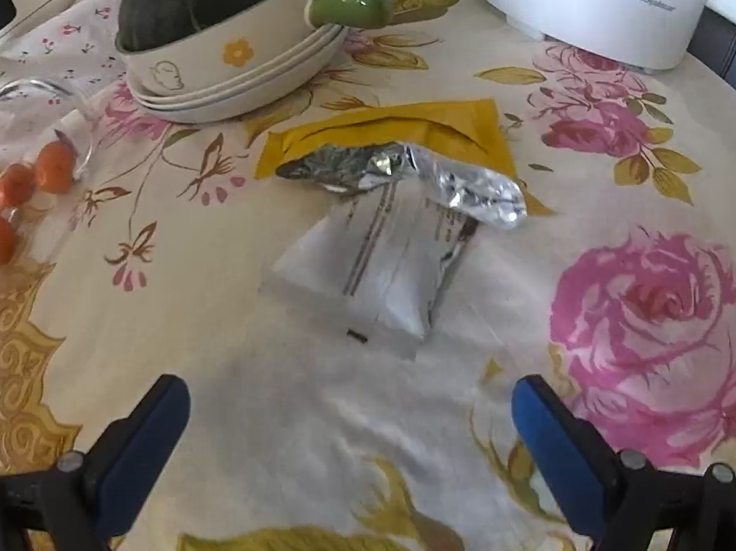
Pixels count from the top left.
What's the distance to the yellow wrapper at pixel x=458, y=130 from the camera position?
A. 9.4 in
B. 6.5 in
B
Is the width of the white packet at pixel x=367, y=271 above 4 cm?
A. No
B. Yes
B
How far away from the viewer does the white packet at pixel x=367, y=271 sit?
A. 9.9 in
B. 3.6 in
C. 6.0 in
C
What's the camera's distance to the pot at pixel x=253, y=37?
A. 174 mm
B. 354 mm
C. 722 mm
A
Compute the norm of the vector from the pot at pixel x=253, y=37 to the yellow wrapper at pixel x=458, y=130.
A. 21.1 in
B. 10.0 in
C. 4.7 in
C
